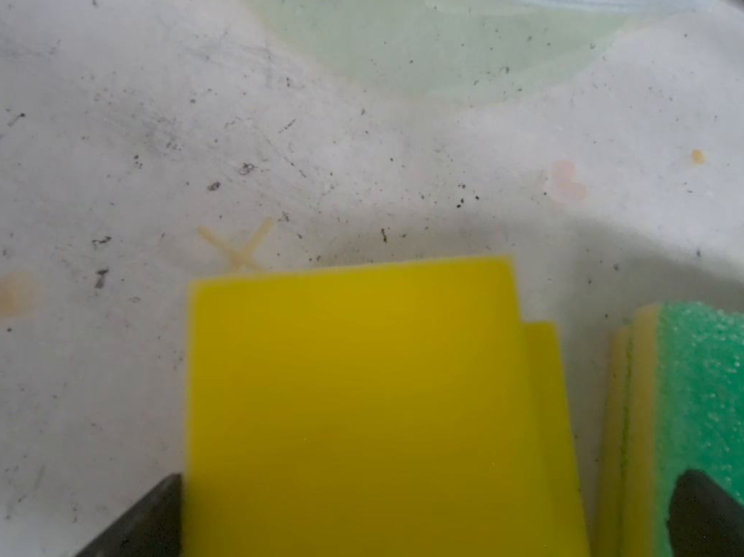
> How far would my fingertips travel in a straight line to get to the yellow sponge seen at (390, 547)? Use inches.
0.4in
